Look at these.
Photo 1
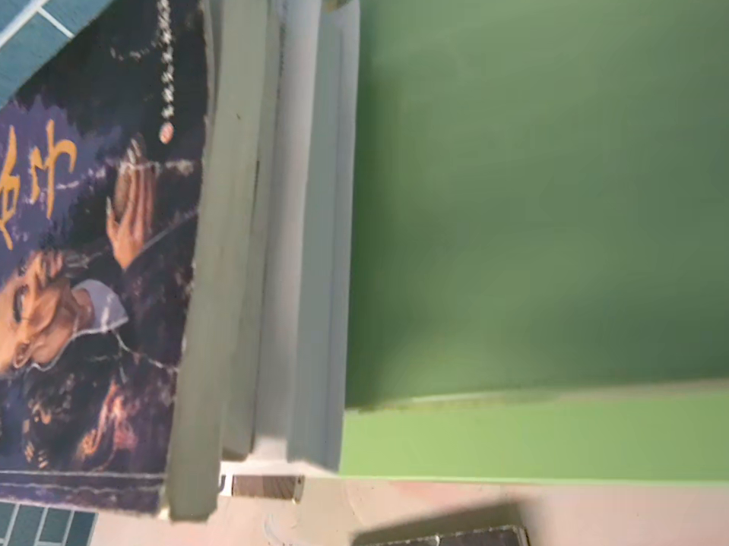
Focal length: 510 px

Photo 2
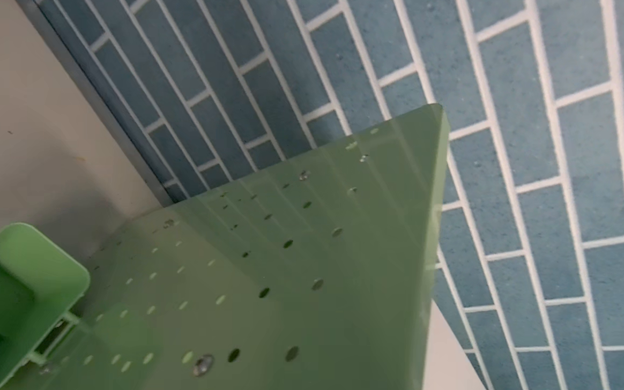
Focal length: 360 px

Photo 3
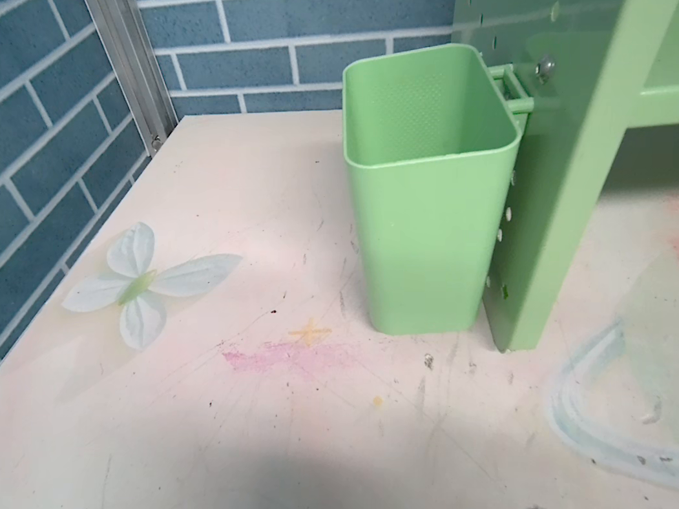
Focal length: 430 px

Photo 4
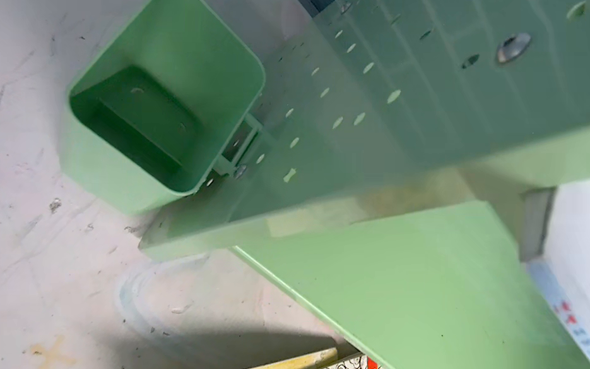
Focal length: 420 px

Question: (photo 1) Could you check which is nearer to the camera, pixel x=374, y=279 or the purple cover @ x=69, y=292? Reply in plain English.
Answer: The purple cover @ x=69, y=292 is in front.

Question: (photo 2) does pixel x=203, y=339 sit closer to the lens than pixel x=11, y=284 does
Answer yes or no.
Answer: yes

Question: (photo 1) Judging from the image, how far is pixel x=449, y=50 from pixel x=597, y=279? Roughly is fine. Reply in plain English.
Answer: Estimated: 10 cm.

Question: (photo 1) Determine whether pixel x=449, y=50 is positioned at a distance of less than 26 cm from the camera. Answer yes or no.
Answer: yes

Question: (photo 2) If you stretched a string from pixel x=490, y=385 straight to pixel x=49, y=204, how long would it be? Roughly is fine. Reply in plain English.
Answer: Straight line: 53 cm.

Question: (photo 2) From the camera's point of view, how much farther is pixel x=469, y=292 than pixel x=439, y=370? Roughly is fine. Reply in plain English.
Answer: It's 16 cm deeper.

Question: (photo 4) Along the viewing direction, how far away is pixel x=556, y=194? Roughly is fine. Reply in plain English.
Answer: 8 cm from the camera.

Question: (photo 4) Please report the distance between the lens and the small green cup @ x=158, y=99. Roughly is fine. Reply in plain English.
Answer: It's about 33 cm away.

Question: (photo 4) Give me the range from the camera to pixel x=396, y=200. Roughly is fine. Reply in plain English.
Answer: It's about 12 cm away.

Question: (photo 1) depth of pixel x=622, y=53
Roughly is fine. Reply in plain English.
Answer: It's roughly 17 cm from the lens.

